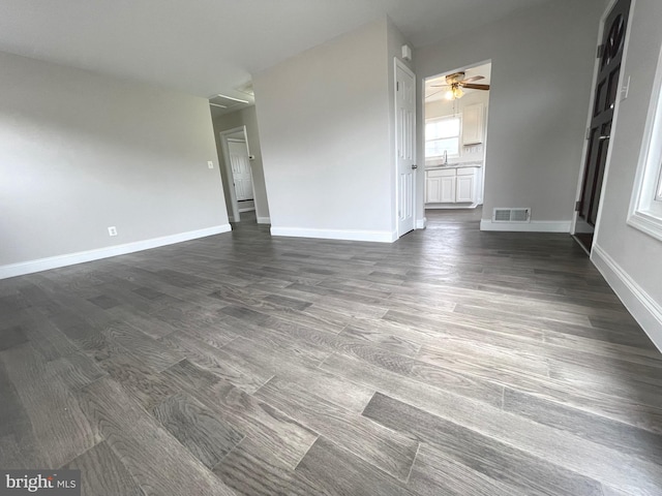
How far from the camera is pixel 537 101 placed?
2.91 meters

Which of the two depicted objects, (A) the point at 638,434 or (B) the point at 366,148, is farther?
(B) the point at 366,148

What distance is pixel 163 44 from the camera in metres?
2.87

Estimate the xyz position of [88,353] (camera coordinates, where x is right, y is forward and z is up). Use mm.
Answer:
(-1288, 1356, -563)

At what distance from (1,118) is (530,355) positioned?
16.2ft

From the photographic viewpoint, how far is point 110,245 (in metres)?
3.54

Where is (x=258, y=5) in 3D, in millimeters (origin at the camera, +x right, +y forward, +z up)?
(-671, 2350, 2231)

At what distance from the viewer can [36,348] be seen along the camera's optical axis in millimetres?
1438

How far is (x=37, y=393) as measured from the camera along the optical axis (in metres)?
1.09

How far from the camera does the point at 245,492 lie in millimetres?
675

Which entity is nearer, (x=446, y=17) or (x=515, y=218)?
(x=446, y=17)

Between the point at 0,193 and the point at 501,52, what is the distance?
227 inches

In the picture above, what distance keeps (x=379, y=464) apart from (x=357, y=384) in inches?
12.0

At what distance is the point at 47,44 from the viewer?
2.64 m

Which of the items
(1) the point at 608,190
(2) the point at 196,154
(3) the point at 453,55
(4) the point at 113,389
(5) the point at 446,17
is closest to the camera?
(4) the point at 113,389

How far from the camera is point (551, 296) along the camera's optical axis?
1.59 meters

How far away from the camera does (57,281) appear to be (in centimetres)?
260

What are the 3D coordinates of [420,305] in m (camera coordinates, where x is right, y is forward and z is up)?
(0.56, 1.60, -0.36)

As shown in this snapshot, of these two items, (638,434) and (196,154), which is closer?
(638,434)

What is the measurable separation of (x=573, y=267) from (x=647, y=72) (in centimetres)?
129

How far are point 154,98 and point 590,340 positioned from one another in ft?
17.8

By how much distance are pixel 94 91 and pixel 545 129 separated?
5586 millimetres

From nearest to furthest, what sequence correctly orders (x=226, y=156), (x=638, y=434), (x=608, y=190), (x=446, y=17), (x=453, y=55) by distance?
(x=638, y=434)
(x=608, y=190)
(x=446, y=17)
(x=453, y=55)
(x=226, y=156)
